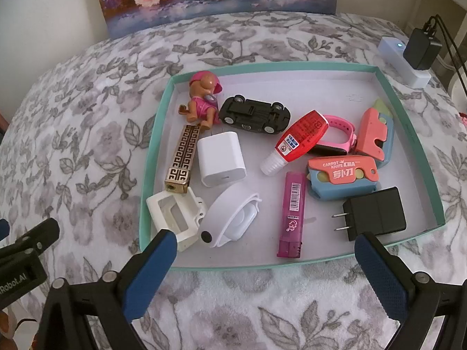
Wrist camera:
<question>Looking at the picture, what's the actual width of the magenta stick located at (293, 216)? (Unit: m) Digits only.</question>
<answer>0.019</answer>
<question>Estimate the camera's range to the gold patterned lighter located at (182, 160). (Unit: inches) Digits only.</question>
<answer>7.4</answer>
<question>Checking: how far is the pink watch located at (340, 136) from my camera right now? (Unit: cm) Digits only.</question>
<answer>22.8</answer>
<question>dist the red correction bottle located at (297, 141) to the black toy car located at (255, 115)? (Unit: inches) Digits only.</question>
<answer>2.2</answer>
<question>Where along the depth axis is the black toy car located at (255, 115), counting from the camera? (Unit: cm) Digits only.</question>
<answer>21.5</answer>
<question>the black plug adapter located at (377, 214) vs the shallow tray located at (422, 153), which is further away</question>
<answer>shallow tray</answer>
